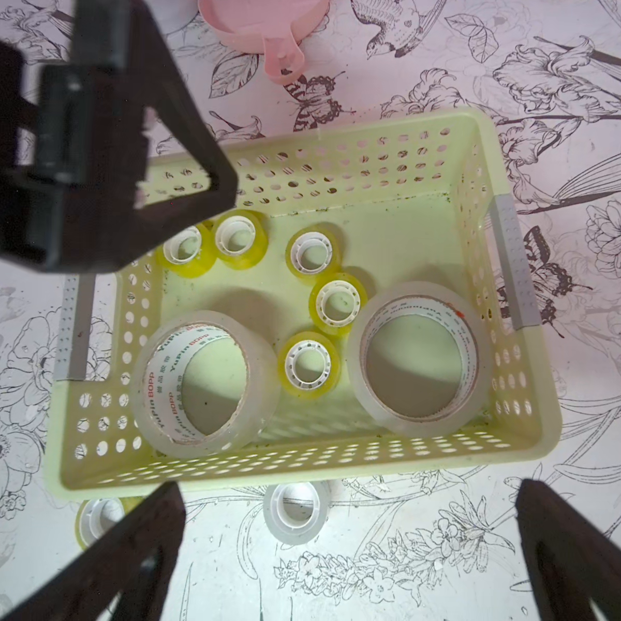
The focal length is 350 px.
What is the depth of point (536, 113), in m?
0.327
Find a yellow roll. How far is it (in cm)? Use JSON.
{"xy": [307, 341], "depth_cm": 27.6}
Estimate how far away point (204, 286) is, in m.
0.315
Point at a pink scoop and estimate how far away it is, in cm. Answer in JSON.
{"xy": [259, 27], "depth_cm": 37.4}
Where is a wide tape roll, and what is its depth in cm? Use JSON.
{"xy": [428, 300], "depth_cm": 25.3}
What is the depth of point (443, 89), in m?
0.344
